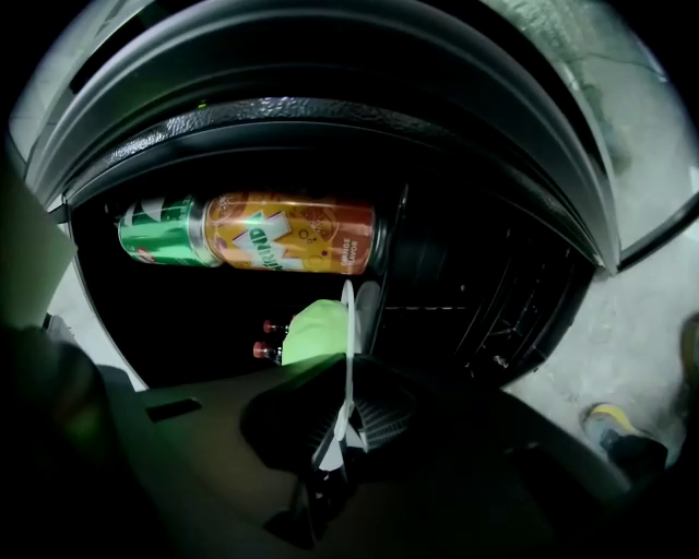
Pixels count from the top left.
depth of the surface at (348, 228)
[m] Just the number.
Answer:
0.083
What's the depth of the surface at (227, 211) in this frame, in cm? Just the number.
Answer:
7.7
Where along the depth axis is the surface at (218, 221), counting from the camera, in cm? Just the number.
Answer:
7.7
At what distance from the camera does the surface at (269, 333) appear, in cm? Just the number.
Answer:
30.4
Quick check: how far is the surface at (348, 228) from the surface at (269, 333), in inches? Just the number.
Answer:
12.1
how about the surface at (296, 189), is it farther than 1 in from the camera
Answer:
yes
